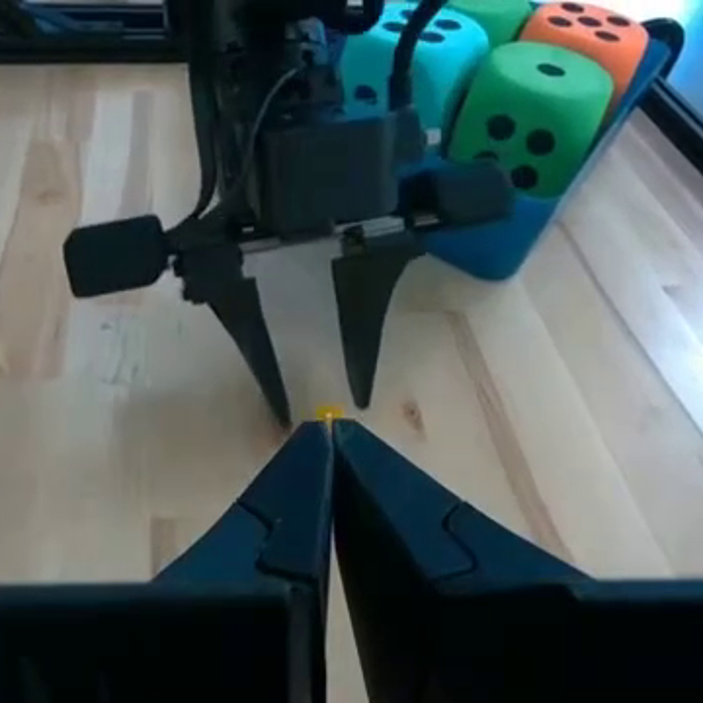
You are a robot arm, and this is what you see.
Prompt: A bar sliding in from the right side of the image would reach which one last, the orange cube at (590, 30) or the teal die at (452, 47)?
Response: the teal die

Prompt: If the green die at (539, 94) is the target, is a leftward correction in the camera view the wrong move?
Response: yes

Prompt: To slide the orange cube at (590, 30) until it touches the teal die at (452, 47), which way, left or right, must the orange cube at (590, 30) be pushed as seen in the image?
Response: left

